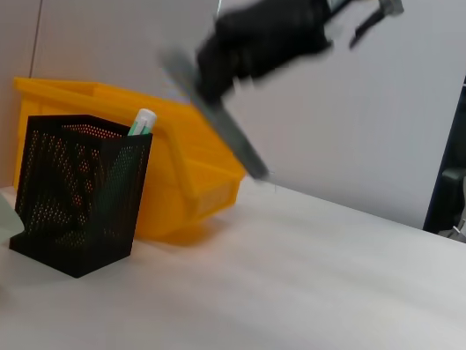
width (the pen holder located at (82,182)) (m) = 0.10
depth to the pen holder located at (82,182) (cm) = 40
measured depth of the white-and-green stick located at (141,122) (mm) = 441
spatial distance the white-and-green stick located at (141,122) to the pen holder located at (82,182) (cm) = 7
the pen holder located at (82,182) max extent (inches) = 5
